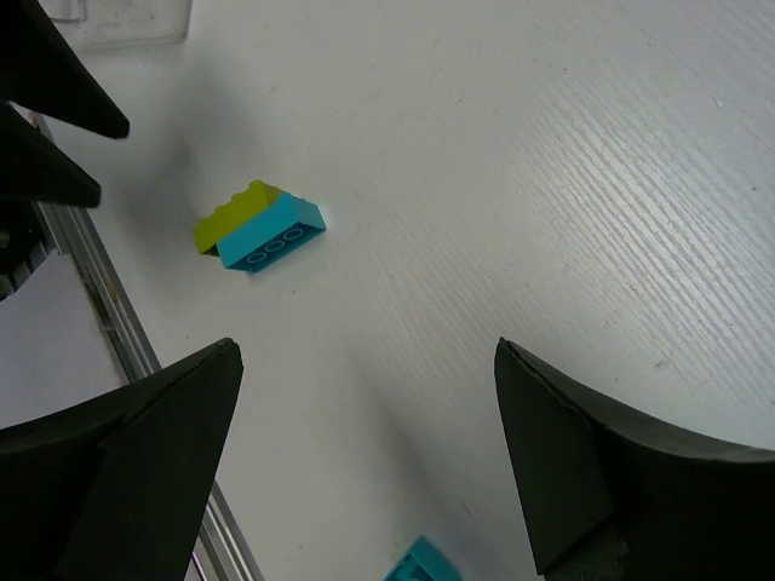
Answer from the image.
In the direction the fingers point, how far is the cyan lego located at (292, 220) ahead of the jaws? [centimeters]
Around 13.4 centimeters forward.
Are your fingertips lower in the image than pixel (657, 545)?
No.
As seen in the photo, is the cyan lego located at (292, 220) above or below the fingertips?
The cyan lego located at (292, 220) appears above the fingertips in the photo.
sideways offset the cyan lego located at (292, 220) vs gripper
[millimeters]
From here, 52 millimeters left.
